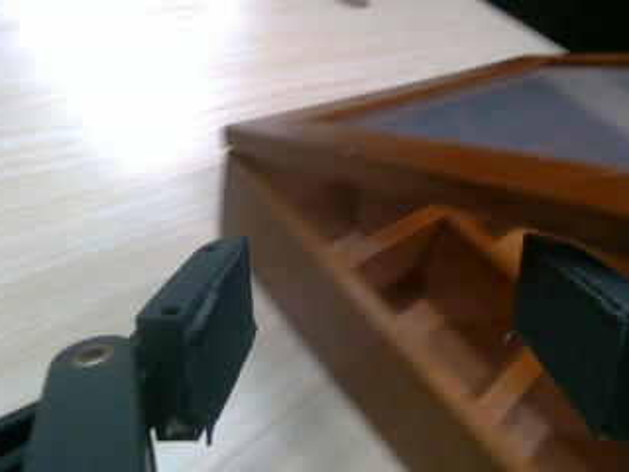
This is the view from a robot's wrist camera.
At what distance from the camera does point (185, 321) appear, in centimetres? Approx. 6.8 centimetres.
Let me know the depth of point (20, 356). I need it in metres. Approx. 0.155 metres.
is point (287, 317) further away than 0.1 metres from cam Yes.
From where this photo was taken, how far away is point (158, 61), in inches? Approx. 11.7 inches.
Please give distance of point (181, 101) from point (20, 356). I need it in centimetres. Approx. 17.4 centimetres.
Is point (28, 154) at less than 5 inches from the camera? No.
